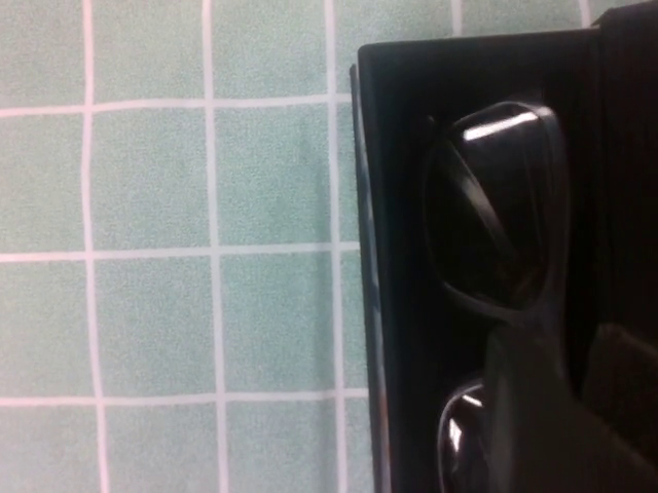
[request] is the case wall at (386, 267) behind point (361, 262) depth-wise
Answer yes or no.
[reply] no
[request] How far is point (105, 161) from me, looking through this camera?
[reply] 20.0 cm
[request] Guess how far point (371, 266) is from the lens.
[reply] 17.0 cm
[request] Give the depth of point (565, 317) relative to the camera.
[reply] 15.9 cm
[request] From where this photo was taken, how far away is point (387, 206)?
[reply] 16.2 cm
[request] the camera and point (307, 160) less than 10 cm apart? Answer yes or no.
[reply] no
